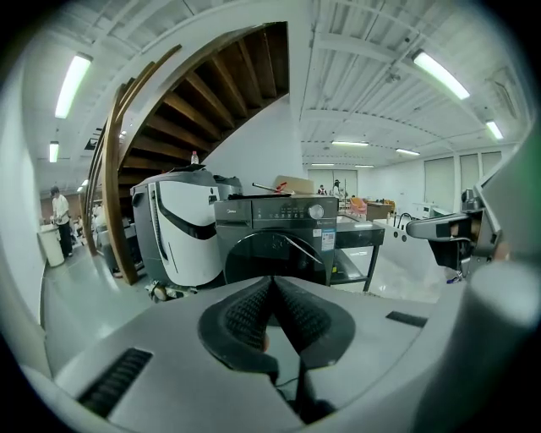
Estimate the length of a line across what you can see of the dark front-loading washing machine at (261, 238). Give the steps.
True size: about 60.2 cm
Edges: (217, 238), (334, 240)
Size in the image = sqrt((334 - 217)^2 + (240 - 238)^2) = 117 px
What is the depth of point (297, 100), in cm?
183.6
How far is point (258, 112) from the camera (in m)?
1.811
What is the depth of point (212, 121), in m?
1.530
